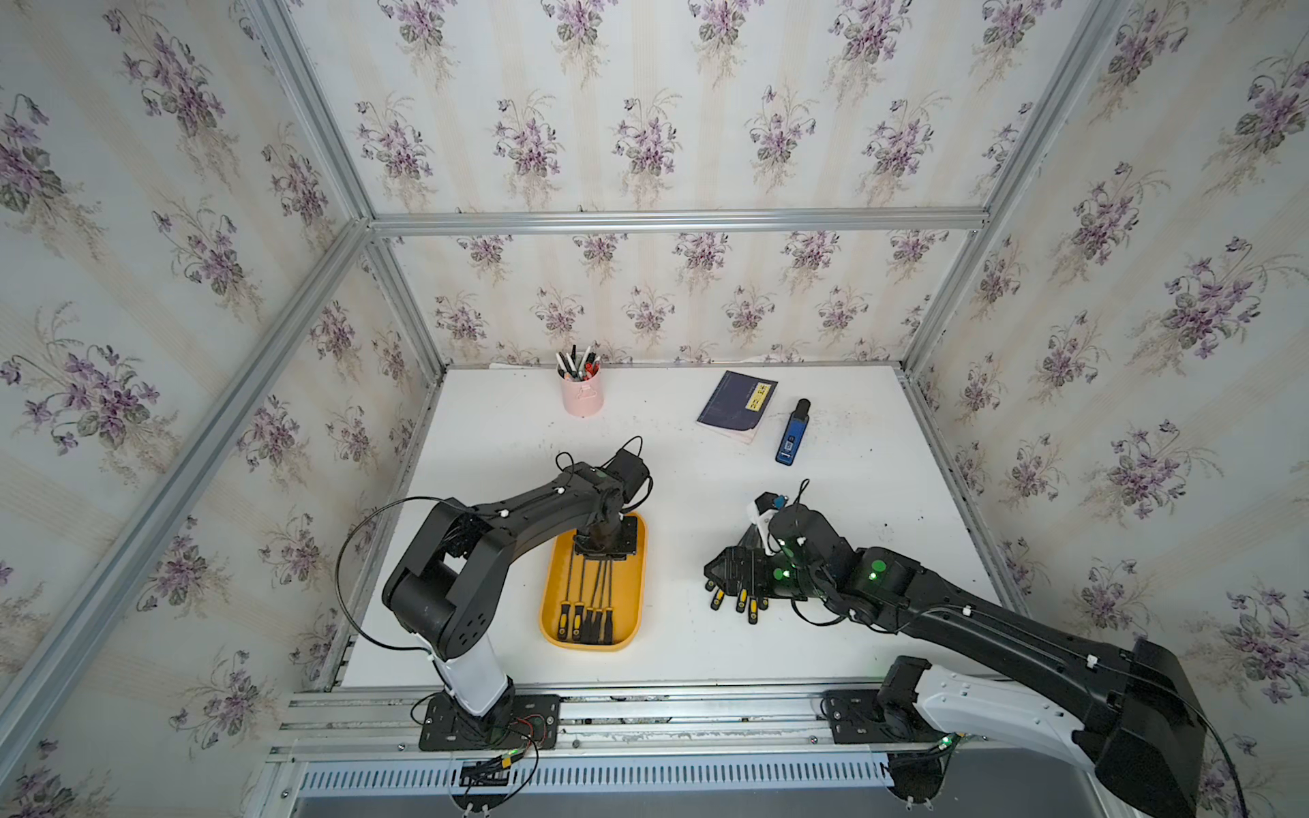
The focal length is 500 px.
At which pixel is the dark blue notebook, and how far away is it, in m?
(735, 408), 1.131 m
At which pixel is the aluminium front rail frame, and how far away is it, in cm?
(693, 756), 72.9 cm
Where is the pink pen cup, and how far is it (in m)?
(587, 397), 1.068 m
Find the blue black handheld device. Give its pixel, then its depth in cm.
(793, 436), 104.0 cm
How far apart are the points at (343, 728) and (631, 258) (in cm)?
95.6
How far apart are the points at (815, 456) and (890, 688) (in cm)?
48.8
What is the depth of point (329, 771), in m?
0.710
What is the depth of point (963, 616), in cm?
49.9
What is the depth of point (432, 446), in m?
1.099
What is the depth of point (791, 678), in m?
0.796
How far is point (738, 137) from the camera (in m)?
0.882
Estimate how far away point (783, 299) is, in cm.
113.7
